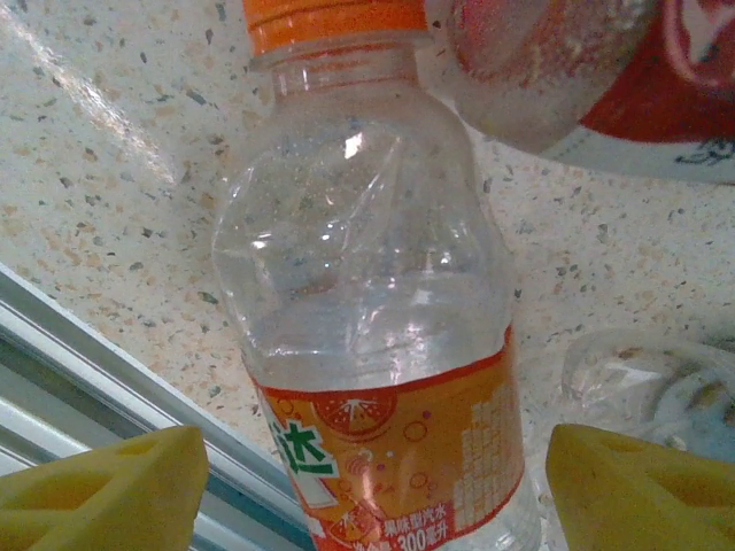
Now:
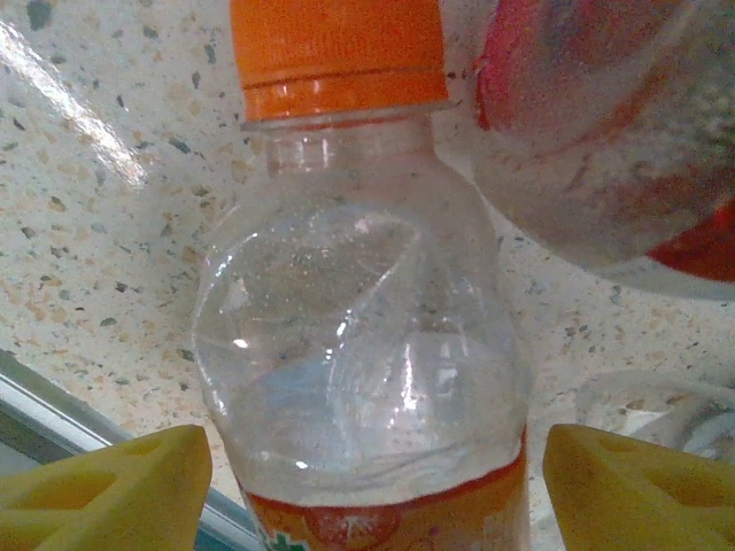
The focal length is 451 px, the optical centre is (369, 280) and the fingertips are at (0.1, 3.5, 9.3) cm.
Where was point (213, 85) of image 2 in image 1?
[224, 40]
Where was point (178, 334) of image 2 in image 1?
[198, 277]
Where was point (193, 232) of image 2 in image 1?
[210, 178]
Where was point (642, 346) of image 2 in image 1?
[631, 285]
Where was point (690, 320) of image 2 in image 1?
[677, 259]
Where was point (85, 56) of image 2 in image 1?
[112, 17]
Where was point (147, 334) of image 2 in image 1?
[171, 277]
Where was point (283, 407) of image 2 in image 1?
[292, 306]
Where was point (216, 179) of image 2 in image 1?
[229, 128]
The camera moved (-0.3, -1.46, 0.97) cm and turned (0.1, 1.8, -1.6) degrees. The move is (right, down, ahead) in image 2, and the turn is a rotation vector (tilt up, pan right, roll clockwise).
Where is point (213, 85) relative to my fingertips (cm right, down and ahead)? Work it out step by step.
Match in image 1: (224, 40)
Lens distortion: small
With the camera's turn undone = (224, 40) rotated by (-0.1, -1.8, 1.6) degrees = (215, 34)
Disparity in y = 34 - 85 = -51 px
Pixels from centre = 34 - 280 = -246 px
Depth = (focal length · move down - pixels from centre · move ahead) / disparity = (451 · (-1.46) - (-246) · 0.97) / (-51) = (-658.46 - (-238.62)) / (-51) = -419.84 / (-51) = 8.2 cm
Right of the camera = (x - centre x) · depth / focal length = (213 - 369) · 8.2 / 451 = -2.8 cm
Down from the camera = (y - centre y) · depth / focal length = (85 - 280) · 8.2 / 451 = -3.5 cm
Offset = (right, down, depth) - fingertips = (-2.8, -3.5, 8.2) - (0.1, 3.5, 9.3) = (-2.9, -7.0, -1.1) cm
Would the fingertips close on that exact spot? no
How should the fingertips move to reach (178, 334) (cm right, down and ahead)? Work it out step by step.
Match in image 1: (198, 277)
Lens distortion: small
With the camera's turn undone = (198, 277) rotated by (-0.1, -1.8, 1.6) degrees = (182, 273)
Disparity in y = 273 - 334 = -61 px
Pixels from centre = 273 - 280 = -7 px
Depth = (focal length · move down - pixels from centre · move ahead) / disparity = (451 · (-1.46) - (-7) · 0.97) / (-61) = (-658.46 - (-6.79)) / (-61) = -651.67 / (-61) = 10.7 cm
Right of the camera = (x - centre x) · depth / focal length = (178 - 369) · 10.7 / 451 = -4.5 cm
Down from the camera = (y - centre y) · depth / focal length = (334 - 280) · 10.7 / 451 = 1.3 cm
Offset = (right, down, depth) - fingertips = (-4.5, 1.3, 10.7) - (0.1, 3.5, 9.3) = (-4.6, -2.2, 1.4) cm
Would the fingertips close on that exact spot? no
